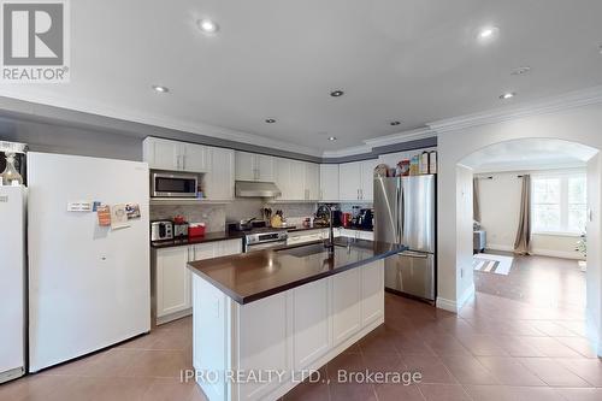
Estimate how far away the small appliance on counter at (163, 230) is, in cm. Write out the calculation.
Endpoints: (150, 230), (173, 230)
True size: about 29.2 cm
Apparent size = 173 - 150 = 23 px
Focal length: about 250 px
Depth = focal length * true size / apparent size = 250 * 29.2 / 23 = 317.4 cm
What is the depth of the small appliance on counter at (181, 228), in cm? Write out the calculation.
Endpoints: (180, 215), (181, 238)
True size: about 31.6 cm
Apparent size = sqrt((181 - 180)^2 + (238 - 215)^2) = 23 px
Depth = focal length * true size / apparent size = 250 * 31.6 / 23 = 343.5 cm
